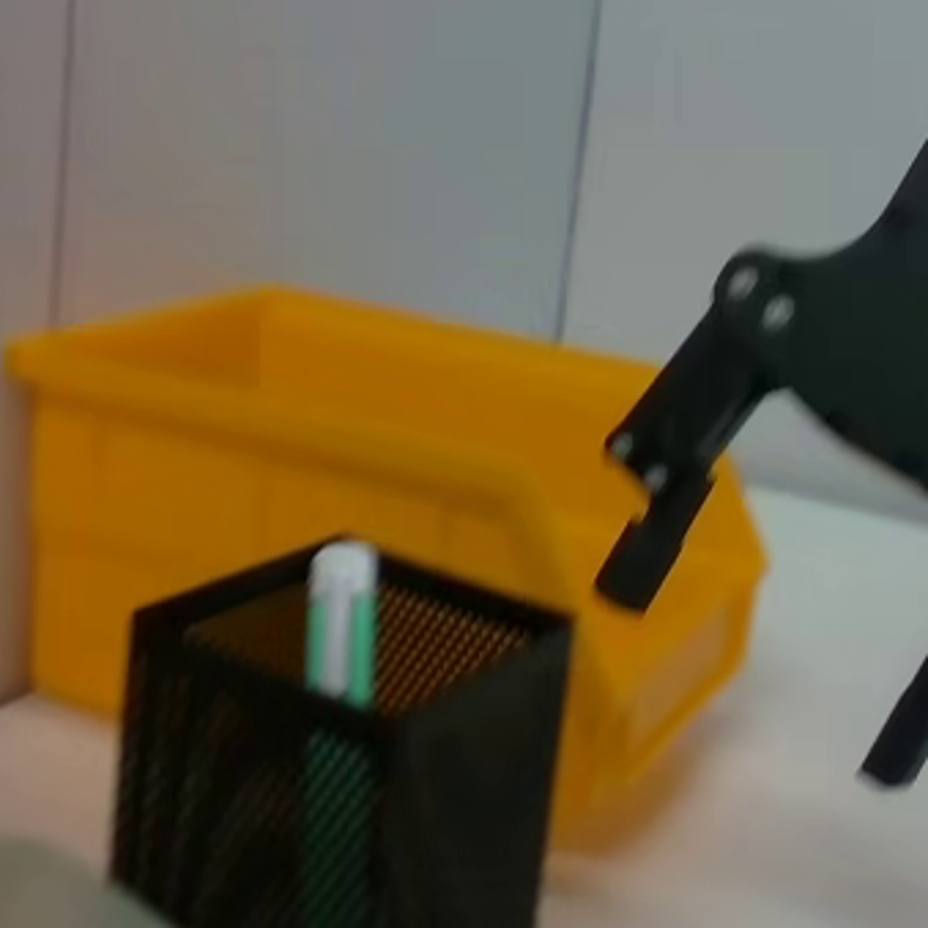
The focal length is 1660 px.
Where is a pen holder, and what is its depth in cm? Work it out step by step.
Pixel: (291, 811)
Edge pixels: (123, 730), (553, 771)
Span in the image = √((553 - 123)² + (771 - 730)²) = 432 px
Physical span ≈ 9.5 cm
Distance from the camera = focal length · physical span / span in the image = 1660 · 9.5 / 432 = 36.5 cm
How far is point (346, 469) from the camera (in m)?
0.478
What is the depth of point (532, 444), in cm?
59.4
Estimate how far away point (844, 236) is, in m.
0.858
